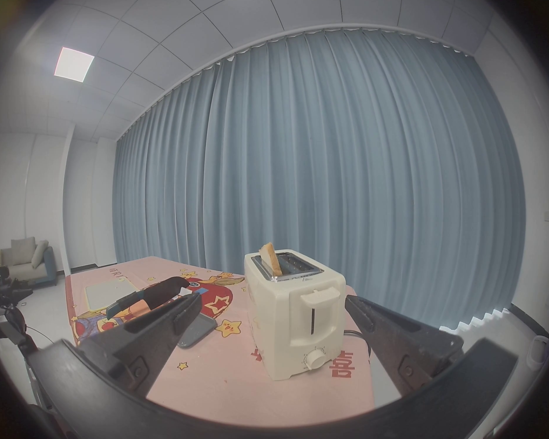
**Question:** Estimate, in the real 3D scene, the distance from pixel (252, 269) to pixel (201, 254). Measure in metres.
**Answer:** 1.248 metres

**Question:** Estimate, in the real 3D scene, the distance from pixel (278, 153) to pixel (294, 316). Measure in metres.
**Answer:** 1.098 metres

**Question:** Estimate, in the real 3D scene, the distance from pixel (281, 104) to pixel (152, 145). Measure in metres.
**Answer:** 1.861 metres

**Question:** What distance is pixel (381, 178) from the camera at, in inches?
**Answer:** 33.5 inches

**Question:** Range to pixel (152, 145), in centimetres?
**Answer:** 164.9 centimetres

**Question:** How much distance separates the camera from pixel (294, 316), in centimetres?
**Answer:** 17.1 centimetres

